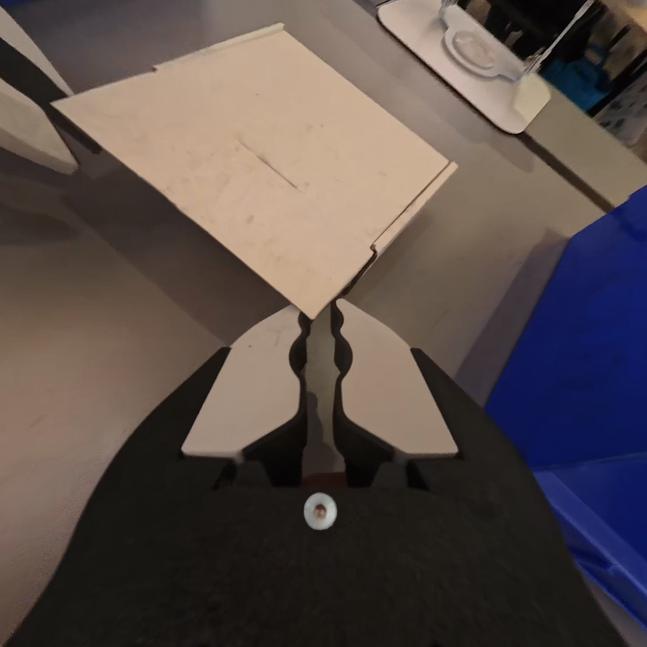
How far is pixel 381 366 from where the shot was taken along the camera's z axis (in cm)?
8.7

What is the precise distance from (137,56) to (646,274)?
0.377 meters

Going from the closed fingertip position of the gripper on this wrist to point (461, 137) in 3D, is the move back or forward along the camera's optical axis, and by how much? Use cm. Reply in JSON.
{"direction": "forward", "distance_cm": 15.0}

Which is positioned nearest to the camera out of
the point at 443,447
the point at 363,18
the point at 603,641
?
the point at 603,641

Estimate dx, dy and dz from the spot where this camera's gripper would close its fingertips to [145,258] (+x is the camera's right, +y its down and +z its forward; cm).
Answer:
(-10.7, -2.9, 2.1)

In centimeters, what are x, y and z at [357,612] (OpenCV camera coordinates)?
(0.5, 4.1, 3.9)

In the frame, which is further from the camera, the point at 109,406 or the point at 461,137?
the point at 461,137

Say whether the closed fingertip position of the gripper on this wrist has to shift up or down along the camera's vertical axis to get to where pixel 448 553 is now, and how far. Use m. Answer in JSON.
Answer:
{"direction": "down", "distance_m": 0.047}

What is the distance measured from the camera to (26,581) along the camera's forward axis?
110 mm

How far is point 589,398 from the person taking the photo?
125 mm

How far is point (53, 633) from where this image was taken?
1.52 inches

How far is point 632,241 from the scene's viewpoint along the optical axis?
18.6cm

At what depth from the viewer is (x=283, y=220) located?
128 millimetres

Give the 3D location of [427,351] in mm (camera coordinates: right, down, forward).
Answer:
(75, 21, 197)

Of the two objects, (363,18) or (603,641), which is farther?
(363,18)

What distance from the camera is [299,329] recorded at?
104 millimetres

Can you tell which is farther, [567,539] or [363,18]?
[363,18]

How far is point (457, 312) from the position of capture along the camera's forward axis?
216 mm

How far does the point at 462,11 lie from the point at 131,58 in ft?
1.449

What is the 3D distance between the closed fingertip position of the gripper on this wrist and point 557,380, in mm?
137

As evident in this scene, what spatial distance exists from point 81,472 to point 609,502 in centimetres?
33.0

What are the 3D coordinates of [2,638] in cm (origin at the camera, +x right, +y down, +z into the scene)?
(-12.2, 12.0, 10.4)

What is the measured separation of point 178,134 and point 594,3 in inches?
69.97

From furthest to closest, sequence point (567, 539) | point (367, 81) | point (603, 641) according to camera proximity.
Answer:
1. point (367, 81)
2. point (567, 539)
3. point (603, 641)

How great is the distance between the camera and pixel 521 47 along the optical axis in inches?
58.47

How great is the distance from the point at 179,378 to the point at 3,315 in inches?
3.51

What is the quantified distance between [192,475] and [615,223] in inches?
13.34
